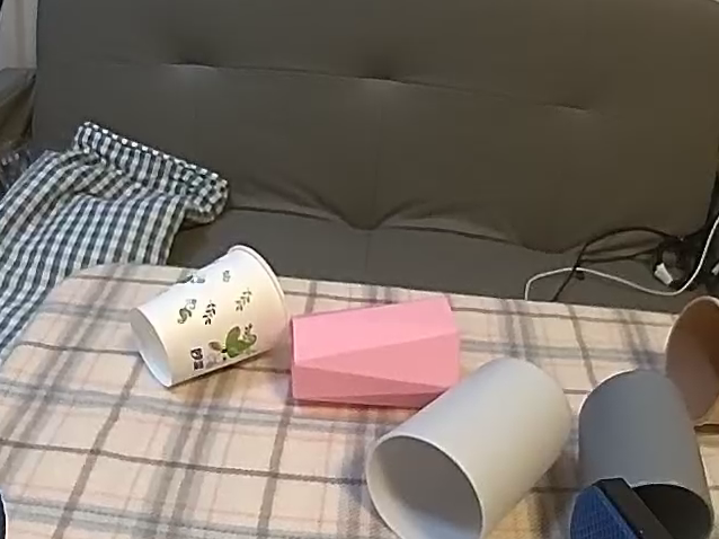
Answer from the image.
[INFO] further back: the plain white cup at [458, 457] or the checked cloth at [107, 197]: The checked cloth
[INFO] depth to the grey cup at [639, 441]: 0.312 metres
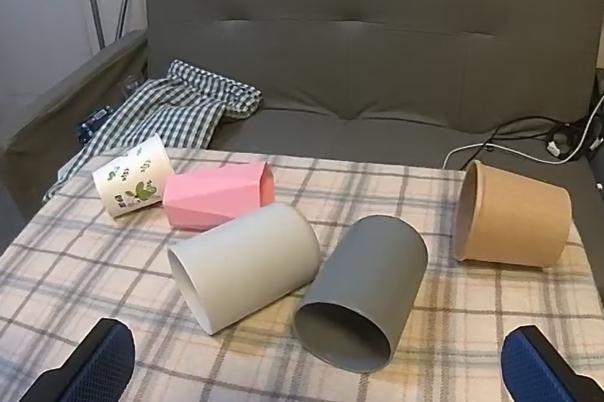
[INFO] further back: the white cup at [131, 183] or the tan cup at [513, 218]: The white cup
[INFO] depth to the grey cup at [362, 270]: 0.284 metres
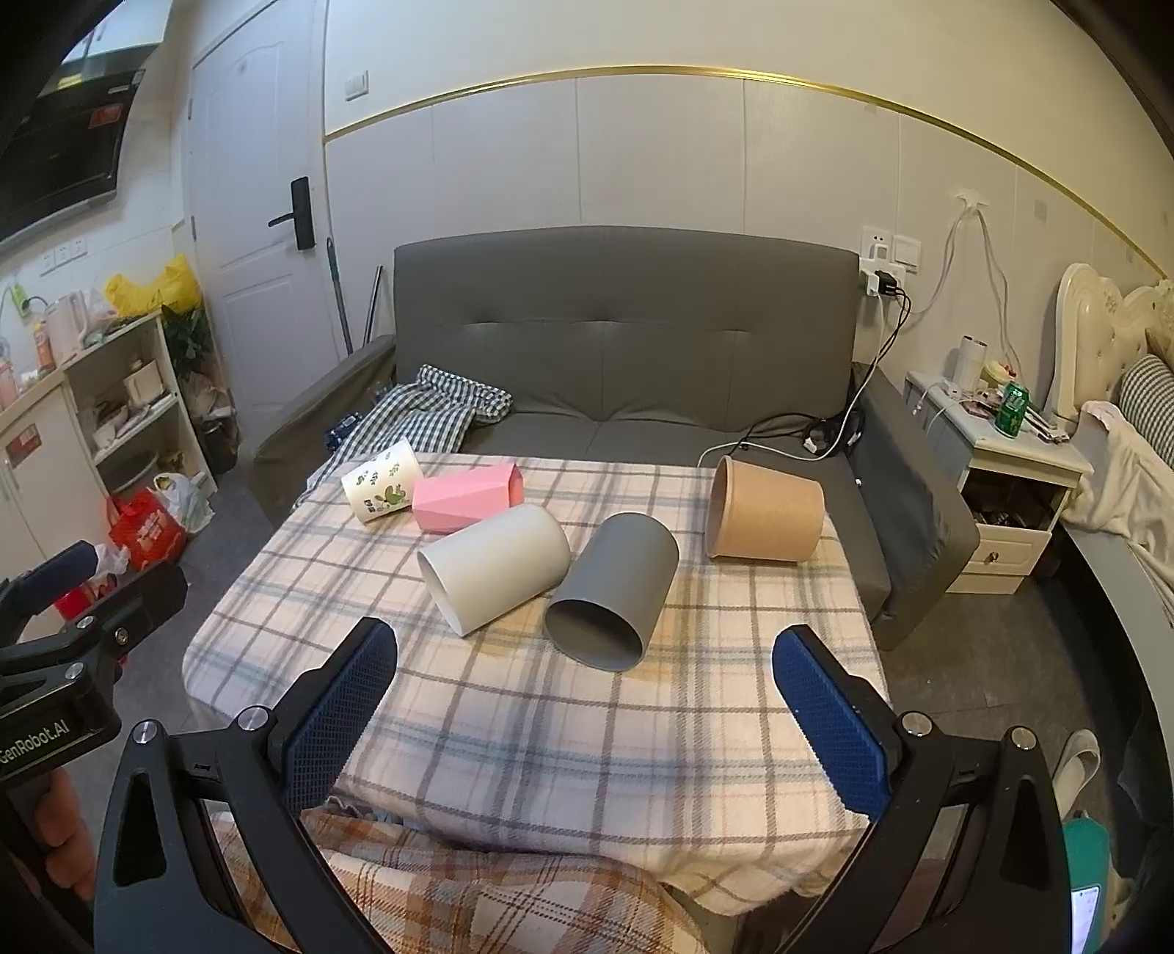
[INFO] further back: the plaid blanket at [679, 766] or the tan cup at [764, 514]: The tan cup
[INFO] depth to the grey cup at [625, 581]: 0.282 metres
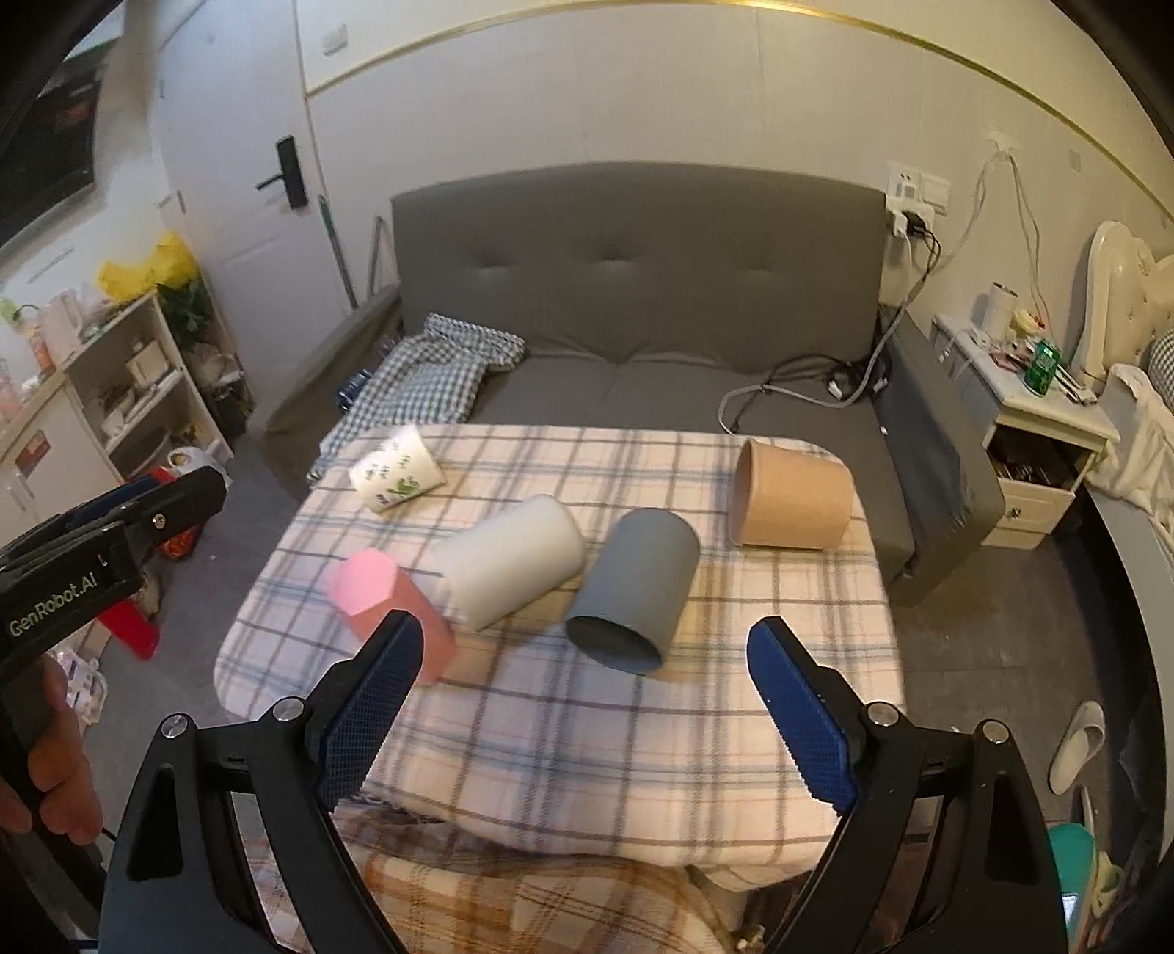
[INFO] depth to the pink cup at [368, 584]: 0.254 metres
